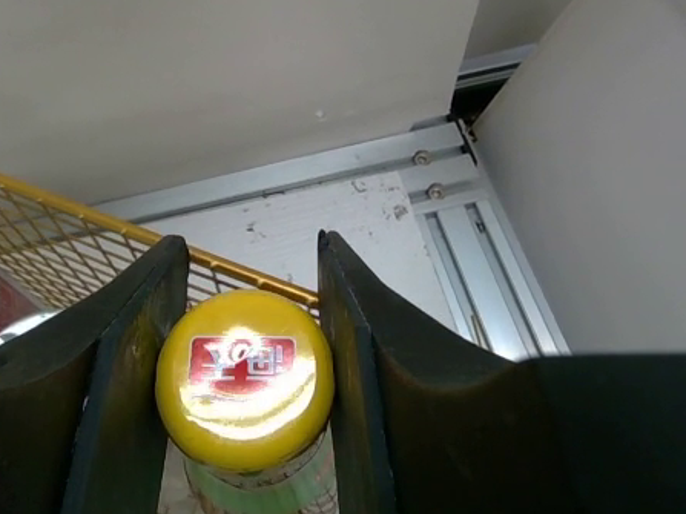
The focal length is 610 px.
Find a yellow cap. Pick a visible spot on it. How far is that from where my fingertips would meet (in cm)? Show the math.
Where the fingertips would meet: pixel (253, 247), depth ~ 14.9 cm
Yellow cap: pixel (246, 364), depth ~ 10.4 cm
Ahead = object depth - fingertip depth = 10.4 - 14.9 = -4.5 cm
Right of the fingertips ~ 0.0 cm
Down from the fingertips ~ 1.5 cm
Total distance = sqrt(ahead**2 + right**2 + down**2) = sqrt((-4.5)**2 + 0.0**2 + 1.5**2) = 4.7 cm
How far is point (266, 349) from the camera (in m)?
0.106
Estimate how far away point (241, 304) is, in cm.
11.2
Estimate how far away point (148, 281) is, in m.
0.109
